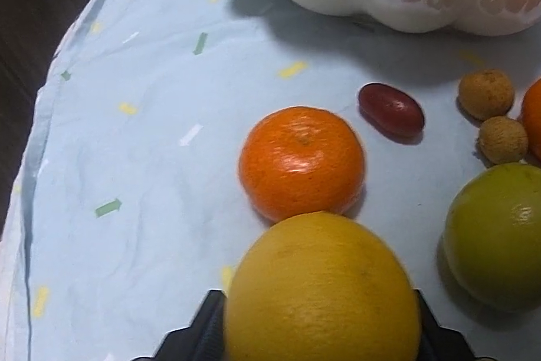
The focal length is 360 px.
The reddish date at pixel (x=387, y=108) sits 15.1 centimetres from the camera.
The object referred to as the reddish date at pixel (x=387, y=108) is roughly 3.2 centimetres long.
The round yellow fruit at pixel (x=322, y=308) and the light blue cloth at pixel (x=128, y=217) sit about 11.0 centimetres from each other.
